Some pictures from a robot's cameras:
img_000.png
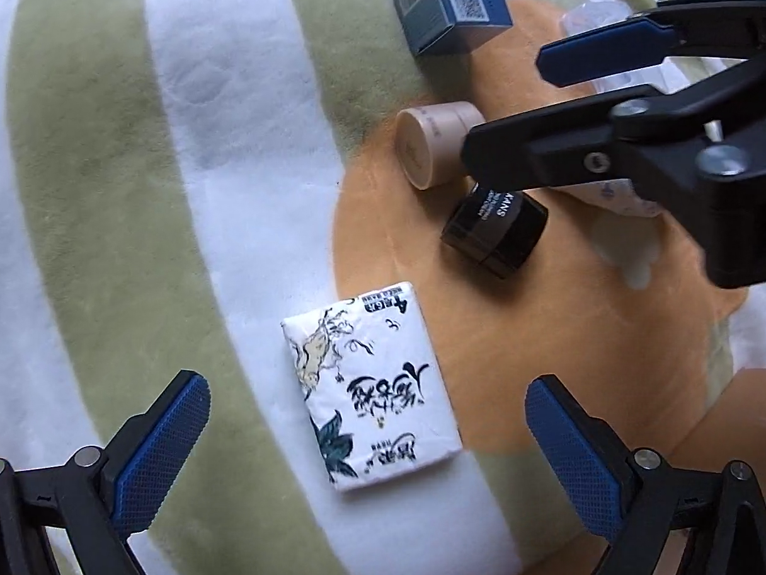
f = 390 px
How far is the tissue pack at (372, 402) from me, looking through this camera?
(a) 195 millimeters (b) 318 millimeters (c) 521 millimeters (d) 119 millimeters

d

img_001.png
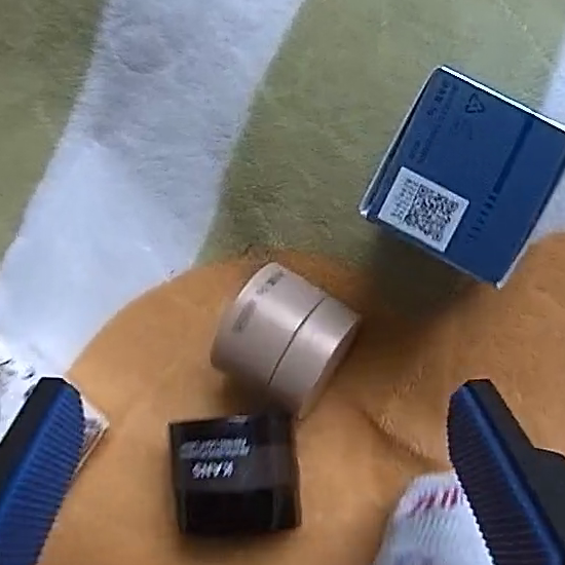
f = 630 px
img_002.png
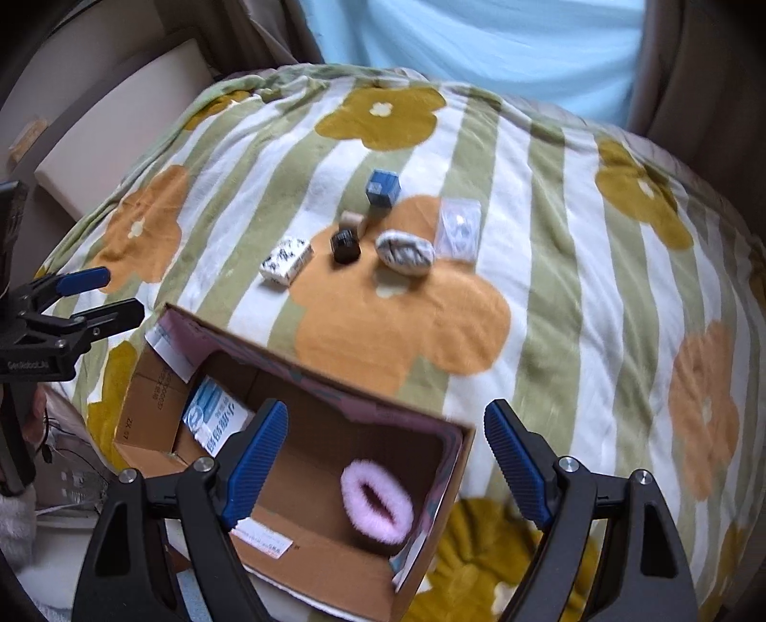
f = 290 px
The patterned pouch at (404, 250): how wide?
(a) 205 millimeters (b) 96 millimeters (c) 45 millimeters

c

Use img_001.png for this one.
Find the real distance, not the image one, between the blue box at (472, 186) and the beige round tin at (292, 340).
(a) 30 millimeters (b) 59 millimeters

b

